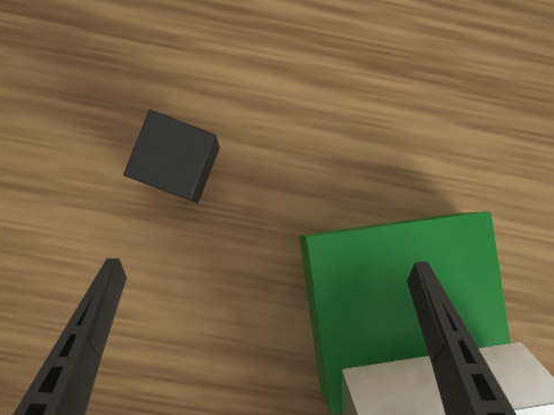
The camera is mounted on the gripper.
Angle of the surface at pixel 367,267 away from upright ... 90 deg
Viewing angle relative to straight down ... 5 deg
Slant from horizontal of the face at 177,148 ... 0 deg
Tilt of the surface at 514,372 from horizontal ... 61 deg
